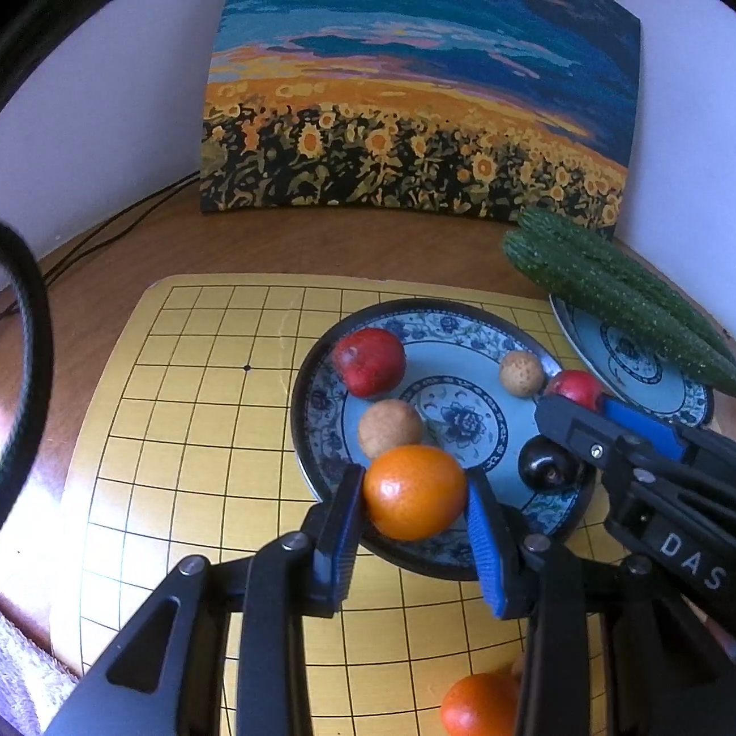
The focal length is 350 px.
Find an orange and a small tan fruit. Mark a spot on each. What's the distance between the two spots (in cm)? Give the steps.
Orange: at (415, 486), depth ≈ 10.0 cm
Small tan fruit: at (390, 423), depth ≈ 13.0 cm
Gap across the image ≈ 1.8 cm
Depth gap = 13.0 - 10.0 = 3.0 cm
Total distance = √(gap across the image² + depth gap²) = √(1.8² + 3.0²) = 3.5 cm
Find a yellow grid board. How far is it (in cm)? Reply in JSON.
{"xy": [185, 463], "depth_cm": 12.6}
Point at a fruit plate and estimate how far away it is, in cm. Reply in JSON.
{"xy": [456, 346], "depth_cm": 19.5}
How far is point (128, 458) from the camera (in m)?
0.12
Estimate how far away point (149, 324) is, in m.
0.16
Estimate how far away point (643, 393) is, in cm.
21.1
